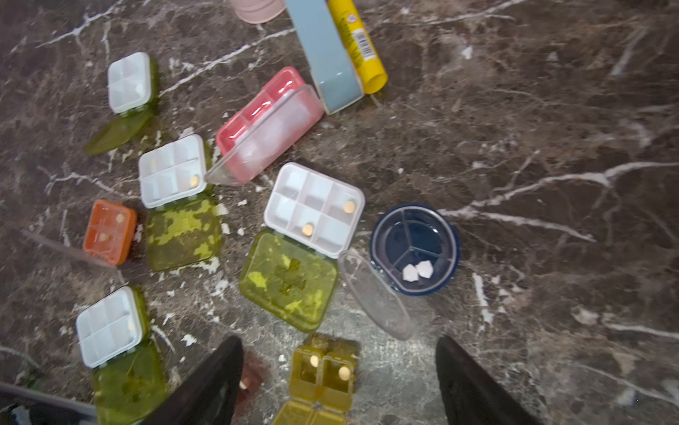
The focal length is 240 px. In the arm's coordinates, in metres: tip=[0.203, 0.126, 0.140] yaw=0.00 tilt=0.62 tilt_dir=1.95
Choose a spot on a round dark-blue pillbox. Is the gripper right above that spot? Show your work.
Round dark-blue pillbox: pixel (414, 248)
Going straight down, the gripper lands at: (374, 287)
Gap right in the image: about 0.037 m
Gap up in the image: about 0.035 m
Image right, in the arm's axes = (cos(yaw), sin(yaw)) = (cos(0.00), sin(0.00)) = (1.000, 0.000)
Image up, in the arm's axes = (-sin(yaw), cos(yaw)) = (0.000, 1.000)
Move = gap right * image right + gap up * image up = 0.037 * (1.000, 0.000) + 0.035 * (0.000, 1.000) = (0.037, 0.035) m
Target = tip + move = (0.203, 0.126) + (0.037, 0.035) = (0.240, 0.161) m
Distance to move = sqrt(0.037^2 + 0.035^2) = 0.051 m
Lined up (within 0.02 m)? 0.051 >= 0.02, so no
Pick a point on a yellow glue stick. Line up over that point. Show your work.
Yellow glue stick: pixel (358, 45)
Going straight down, the gripper lands at: (374, 287)
Gap right in the image: about -0.011 m
Gap up in the image: about 0.212 m
Image right, in the arm's axes = (cos(yaw), sin(yaw)) = (cos(0.00), sin(0.00)) = (1.000, 0.000)
Image up, in the arm's axes = (-sin(yaw), cos(yaw)) = (0.000, 1.000)
Move = gap right * image right + gap up * image up = -0.011 * (1.000, 0.000) + 0.212 * (0.000, 1.000) = (-0.011, 0.212) m
Target = tip + move = (0.203, 0.126) + (-0.011, 0.212) = (0.192, 0.338) m
Distance to move = sqrt((-0.011)^2 + 0.212^2) = 0.212 m
Lined up already (within 0.02 m)? 0.212 >= 0.02, so no
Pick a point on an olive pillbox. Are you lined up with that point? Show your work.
Olive pillbox: pixel (322, 370)
Going straight down, the gripper lands at: (374, 287)
Gap right in the image: about -0.045 m
Gap up in the image: about -0.068 m
Image right, in the arm's axes = (cos(yaw), sin(yaw)) = (cos(0.00), sin(0.00)) = (1.000, 0.000)
Image up, in the arm's axes = (-sin(yaw), cos(yaw)) = (0.000, 1.000)
Move = gap right * image right + gap up * image up = -0.045 * (1.000, 0.000) + (-0.068) * (0.000, 1.000) = (-0.045, -0.068) m
Target = tip + move = (0.203, 0.126) + (-0.045, -0.068) = (0.158, 0.058) m
Distance to move = sqrt((-0.045)^2 + (-0.068)^2) = 0.082 m
Lined up (within 0.02 m)? 0.082 >= 0.02, so no
